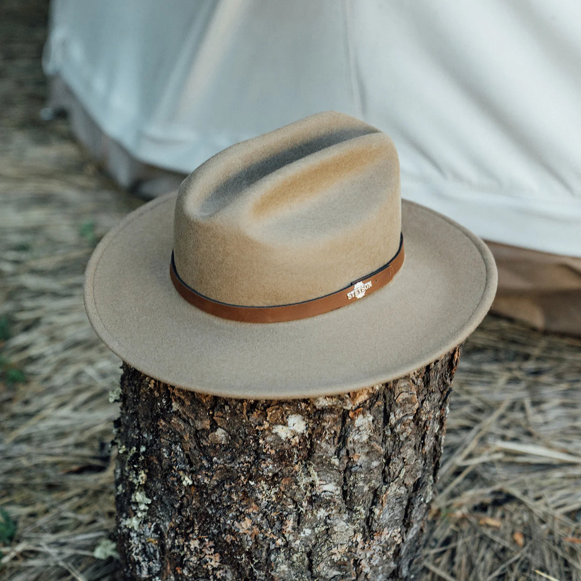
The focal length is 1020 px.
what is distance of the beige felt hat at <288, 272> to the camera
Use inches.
The camera is 33.3 inches from the beige felt hat at <288, 272>.
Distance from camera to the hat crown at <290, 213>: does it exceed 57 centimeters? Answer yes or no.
yes
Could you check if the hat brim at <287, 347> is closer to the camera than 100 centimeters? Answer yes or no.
yes
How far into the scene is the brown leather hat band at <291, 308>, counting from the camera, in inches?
About 33.9 inches.
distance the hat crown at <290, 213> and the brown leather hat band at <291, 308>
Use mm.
The distance is about 82 millimeters.
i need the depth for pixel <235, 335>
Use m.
Pixel <235, 335> sits about 0.867 meters away.
